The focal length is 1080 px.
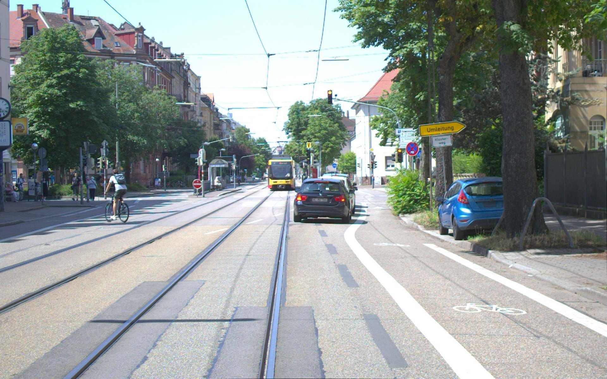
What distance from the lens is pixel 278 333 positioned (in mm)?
10446

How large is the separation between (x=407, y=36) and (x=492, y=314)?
97.4 ft

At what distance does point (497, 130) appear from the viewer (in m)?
44.8

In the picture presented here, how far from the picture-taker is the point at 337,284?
48.6 ft

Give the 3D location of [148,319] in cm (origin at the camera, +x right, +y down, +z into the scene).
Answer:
(-163, 142, 1157)

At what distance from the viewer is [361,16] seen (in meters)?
43.6

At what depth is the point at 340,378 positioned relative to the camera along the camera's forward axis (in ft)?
26.4

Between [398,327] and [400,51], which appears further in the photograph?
[400,51]

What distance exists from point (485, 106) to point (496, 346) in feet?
125

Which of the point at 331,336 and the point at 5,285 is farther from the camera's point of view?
the point at 5,285

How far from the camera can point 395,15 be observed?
133 feet

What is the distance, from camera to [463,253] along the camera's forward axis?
21.5 m

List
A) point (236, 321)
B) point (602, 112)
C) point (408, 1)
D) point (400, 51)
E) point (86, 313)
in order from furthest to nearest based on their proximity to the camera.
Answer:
1. point (602, 112)
2. point (400, 51)
3. point (408, 1)
4. point (86, 313)
5. point (236, 321)

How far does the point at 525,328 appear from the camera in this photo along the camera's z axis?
35.4ft

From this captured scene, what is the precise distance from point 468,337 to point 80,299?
5169mm

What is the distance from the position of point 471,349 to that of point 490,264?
970cm

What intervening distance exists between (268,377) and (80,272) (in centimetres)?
956

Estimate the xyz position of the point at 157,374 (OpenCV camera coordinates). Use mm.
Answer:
(-1093, 1424, 8217)

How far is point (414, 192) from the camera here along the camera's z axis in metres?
42.7

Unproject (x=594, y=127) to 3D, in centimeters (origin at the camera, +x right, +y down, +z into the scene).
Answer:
(1330, -263, 4915)

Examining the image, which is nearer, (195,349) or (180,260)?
(195,349)

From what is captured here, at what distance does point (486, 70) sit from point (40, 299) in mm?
31954

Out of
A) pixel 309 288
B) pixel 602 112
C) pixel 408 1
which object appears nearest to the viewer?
pixel 309 288
